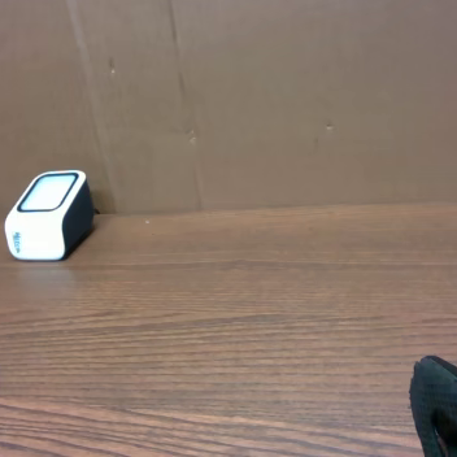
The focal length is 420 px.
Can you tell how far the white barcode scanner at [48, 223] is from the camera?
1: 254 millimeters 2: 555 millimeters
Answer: 2
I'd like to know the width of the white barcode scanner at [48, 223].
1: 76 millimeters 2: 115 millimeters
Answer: 2
